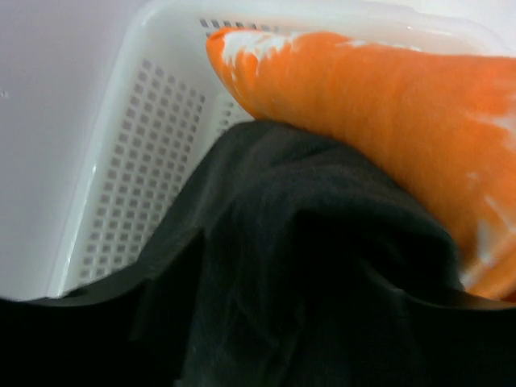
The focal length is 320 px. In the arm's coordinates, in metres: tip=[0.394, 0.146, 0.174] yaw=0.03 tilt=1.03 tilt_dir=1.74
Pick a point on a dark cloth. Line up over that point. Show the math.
Dark cloth: at (291, 207)
Going straight down, the gripper lands at: (264, 234)
Error right in the image ~ 0.020 m
Error up in the image ~ 0.007 m
Image right, in the arm's axes = (cos(yaw), sin(yaw)) = (cos(0.03), sin(0.03)) = (1.000, 0.030)
Image up, in the arm's axes = (-sin(yaw), cos(yaw)) = (-0.030, 1.000)
Move = error right * image right + error up * image up = 0.020 * (1.000, 0.030) + 0.007 * (-0.030, 1.000) = (0.020, 0.008) m
Target = tip + move = (0.394, 0.146) + (0.020, 0.008) = (0.414, 0.154) m
Length of the move = sqrt(0.020**2 + 0.008**2) = 0.022 m
Lined up before moving (within 0.02 m)? 0.022 >= 0.02, so no
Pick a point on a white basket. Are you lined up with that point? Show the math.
White basket: at (165, 109)
Going straight down, the gripper lands at: (264, 234)
Error right in the image ~ -0.117 m
Error up in the image ~ 0.117 m
Image right, in the arm's axes = (cos(yaw), sin(yaw)) = (cos(0.03), sin(0.03)) = (1.000, 0.030)
Image up, in the arm's axes = (-sin(yaw), cos(yaw)) = (-0.030, 1.000)
Move = error right * image right + error up * image up = -0.117 * (1.000, 0.030) + 0.117 * (-0.030, 1.000) = (-0.121, 0.113) m
Target = tip + move = (0.394, 0.146) + (-0.121, 0.113) = (0.273, 0.259) m
Length of the move = sqrt((-0.121)**2 + 0.113**2) = 0.166 m
Lined up (within 0.02 m)? 0.166 >= 0.02, so no
